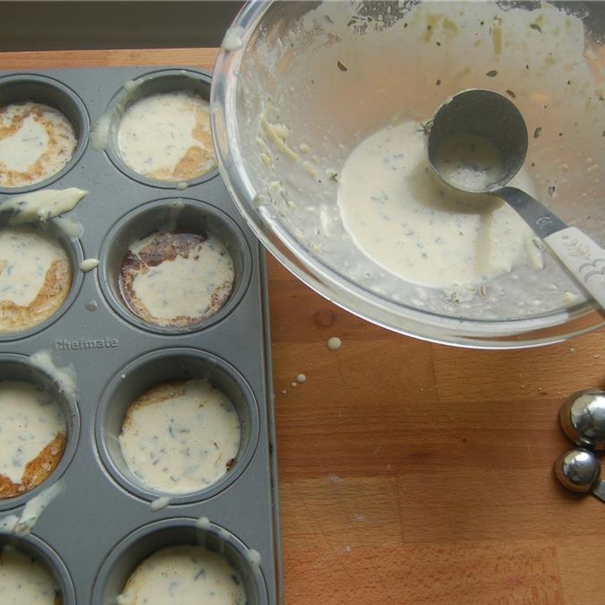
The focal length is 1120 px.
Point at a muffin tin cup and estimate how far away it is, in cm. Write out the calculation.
Pixel: (163, 373)
Edge pixels: (96, 434), (253, 394)
Span in the image = sqrt((253 - 96)^2 + (434 - 394)^2) = 162 px
Actual span: about 7.2 cm
Depth = focal length * actual span / span in the image = 1120 * 7.2 / 162 = 49.8 cm
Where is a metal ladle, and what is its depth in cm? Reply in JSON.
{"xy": [491, 164], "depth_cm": 53.2}
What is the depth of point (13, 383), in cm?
51.4
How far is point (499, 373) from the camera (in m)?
0.517
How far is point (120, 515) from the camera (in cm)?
47.5
